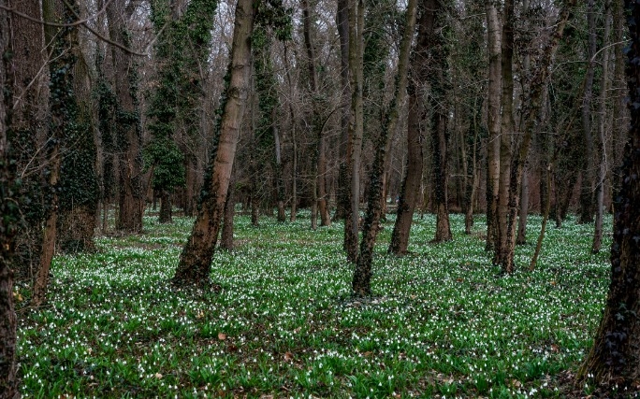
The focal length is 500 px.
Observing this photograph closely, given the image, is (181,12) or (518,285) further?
(181,12)

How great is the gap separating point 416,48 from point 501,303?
10.8 m

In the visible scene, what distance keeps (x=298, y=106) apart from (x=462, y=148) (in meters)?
16.0

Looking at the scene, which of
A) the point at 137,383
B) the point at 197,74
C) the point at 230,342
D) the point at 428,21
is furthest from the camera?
the point at 197,74

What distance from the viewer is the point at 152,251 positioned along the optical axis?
55.7ft

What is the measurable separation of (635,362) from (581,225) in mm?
30060

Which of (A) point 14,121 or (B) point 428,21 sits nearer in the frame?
(A) point 14,121

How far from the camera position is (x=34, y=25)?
11547 mm

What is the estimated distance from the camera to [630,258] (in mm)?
5188

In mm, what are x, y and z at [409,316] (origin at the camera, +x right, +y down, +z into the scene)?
(1604, 2100, 9016)

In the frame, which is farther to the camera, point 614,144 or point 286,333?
point 614,144

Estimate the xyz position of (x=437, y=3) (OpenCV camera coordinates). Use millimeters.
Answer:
(4329, -7244, 18516)

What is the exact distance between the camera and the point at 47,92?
12992 millimetres

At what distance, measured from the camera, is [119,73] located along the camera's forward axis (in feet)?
78.0

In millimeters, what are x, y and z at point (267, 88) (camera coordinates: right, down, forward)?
(-3434, -7233, 32625)

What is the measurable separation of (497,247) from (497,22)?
23.0ft

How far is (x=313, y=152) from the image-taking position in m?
37.8

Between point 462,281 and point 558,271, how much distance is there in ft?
11.7

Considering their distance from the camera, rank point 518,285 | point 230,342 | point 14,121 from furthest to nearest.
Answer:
1. point 518,285
2. point 14,121
3. point 230,342

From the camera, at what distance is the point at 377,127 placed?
3956 centimetres

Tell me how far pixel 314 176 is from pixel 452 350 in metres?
23.0

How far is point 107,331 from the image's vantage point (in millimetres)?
7344

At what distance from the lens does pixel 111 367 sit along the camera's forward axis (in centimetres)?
586
